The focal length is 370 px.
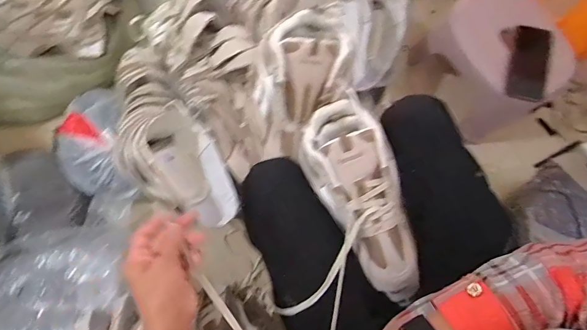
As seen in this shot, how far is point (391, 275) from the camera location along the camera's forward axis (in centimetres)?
46.0

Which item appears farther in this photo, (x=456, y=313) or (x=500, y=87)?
(x=500, y=87)

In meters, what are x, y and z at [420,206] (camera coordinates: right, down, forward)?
(0.186, 0.062, 0.539)

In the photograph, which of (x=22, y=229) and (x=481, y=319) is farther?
(x=22, y=229)

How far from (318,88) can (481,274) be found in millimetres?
310

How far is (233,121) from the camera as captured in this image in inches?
26.80

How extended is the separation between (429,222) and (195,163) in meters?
0.450

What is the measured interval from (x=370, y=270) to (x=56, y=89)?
921 millimetres

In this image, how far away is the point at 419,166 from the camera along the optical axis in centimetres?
53.0

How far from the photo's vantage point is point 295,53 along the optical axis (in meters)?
0.495

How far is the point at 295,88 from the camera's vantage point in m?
0.520

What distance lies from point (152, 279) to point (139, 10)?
808mm

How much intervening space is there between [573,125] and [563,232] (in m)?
0.315

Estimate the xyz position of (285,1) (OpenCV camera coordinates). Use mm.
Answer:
(-17, -336, 753)

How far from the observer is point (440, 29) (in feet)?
3.363

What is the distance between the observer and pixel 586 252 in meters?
0.314

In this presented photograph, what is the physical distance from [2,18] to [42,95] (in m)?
0.189

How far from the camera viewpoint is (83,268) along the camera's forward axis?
0.772 m

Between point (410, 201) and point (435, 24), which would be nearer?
point (410, 201)

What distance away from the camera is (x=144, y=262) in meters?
0.383

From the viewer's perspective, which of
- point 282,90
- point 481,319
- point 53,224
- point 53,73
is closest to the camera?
point 481,319

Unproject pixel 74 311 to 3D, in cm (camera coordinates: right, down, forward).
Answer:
(-43.4, 29.1, 72.8)

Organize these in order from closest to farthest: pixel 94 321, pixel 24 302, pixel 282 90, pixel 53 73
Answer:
pixel 282 90, pixel 94 321, pixel 24 302, pixel 53 73
